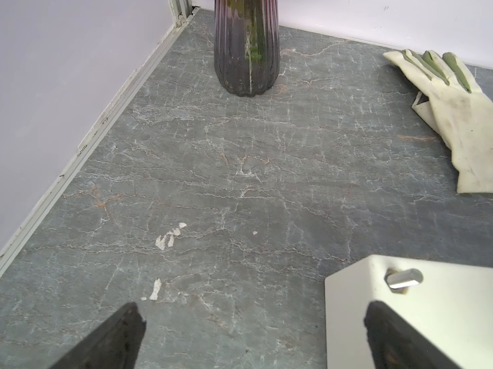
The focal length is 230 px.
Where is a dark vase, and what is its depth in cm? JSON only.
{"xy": [246, 34], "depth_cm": 30.8}
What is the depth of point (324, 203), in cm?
28.6
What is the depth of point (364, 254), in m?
0.259
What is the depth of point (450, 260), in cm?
25.6
